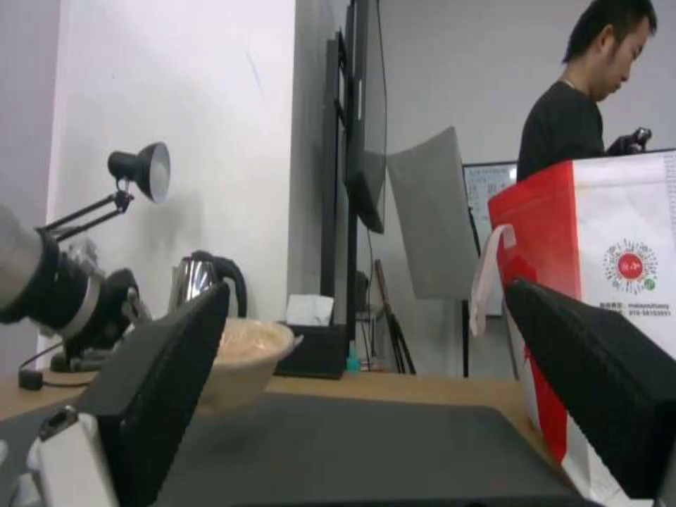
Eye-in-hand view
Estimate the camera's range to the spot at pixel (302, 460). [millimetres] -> Roughly 426mm.
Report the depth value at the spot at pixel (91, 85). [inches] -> Roughly 44in.
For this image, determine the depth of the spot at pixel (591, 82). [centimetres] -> Roughly 117cm.
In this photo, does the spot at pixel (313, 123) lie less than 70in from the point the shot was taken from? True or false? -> True.
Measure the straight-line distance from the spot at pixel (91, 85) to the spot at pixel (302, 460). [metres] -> Roughly 1.21m.
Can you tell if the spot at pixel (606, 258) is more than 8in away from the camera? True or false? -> True.
